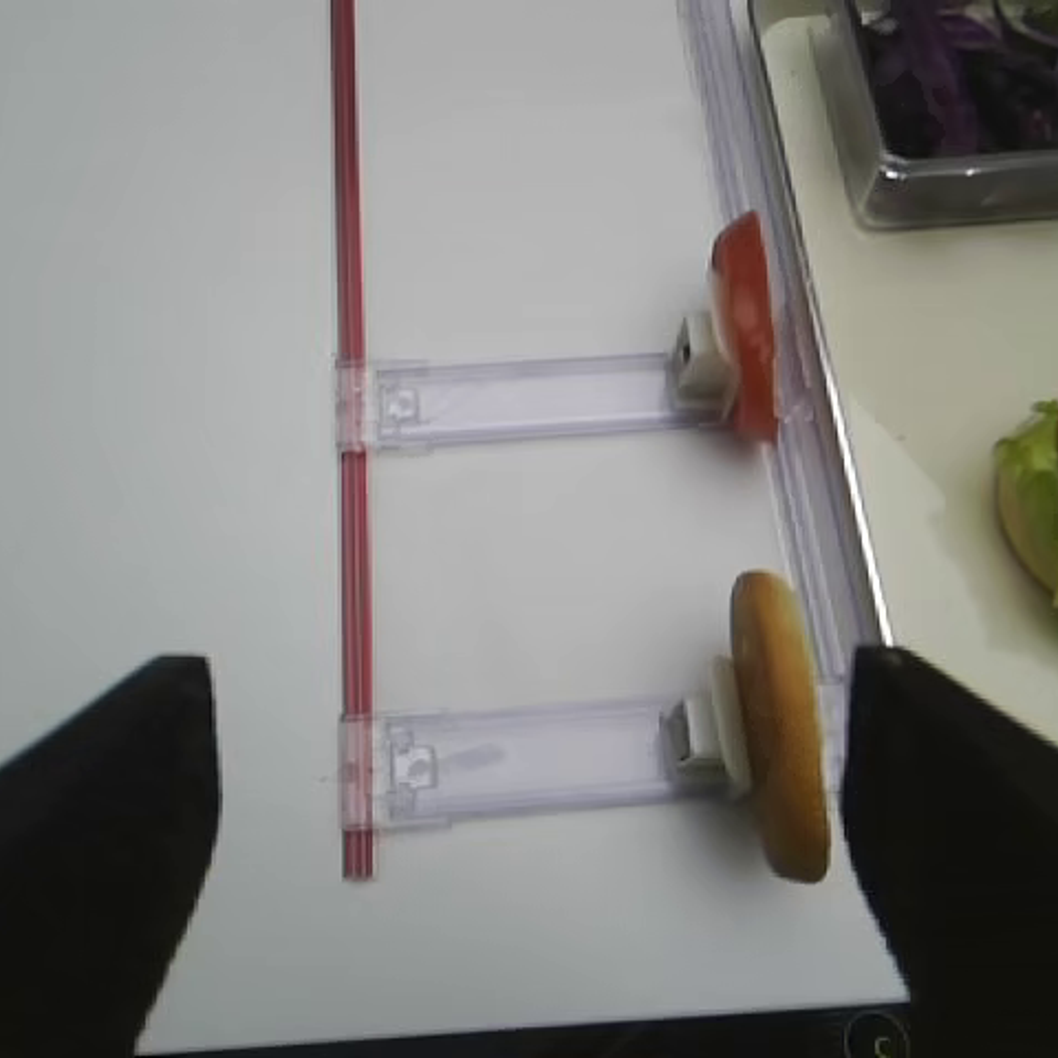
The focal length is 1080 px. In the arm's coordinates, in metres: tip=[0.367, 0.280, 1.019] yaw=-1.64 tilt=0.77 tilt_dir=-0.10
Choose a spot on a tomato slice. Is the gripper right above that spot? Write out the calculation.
Tomato slice: at (739, 258)
Where the gripper would land: (505, 862)
Gap right in the picture ≈ 0.083 m
Gap up in the picture ≈ 0.198 m
Picture right, in the arm's axes = (cos(yaw), sin(yaw)) = (cos(-1.64), sin(-1.64)) = (-0.069, -0.998)
Picture up, in the arm's axes = (-sin(yaw), cos(yaw)) = (0.998, -0.069)
Move = gap right × picture right + gap up × picture up = 0.083 × (-0.069, -0.998) + 0.198 × (0.998, -0.069) = (0.192, -0.096) m
Target = tip + move = (0.367, 0.280) + (0.192, -0.096) = (0.559, 0.184) m
Distance to move = √(0.192² + (-0.096)²) = 0.215 m
Lined up (within 0.02 m)? 0.215 ≥ 0.02, so no
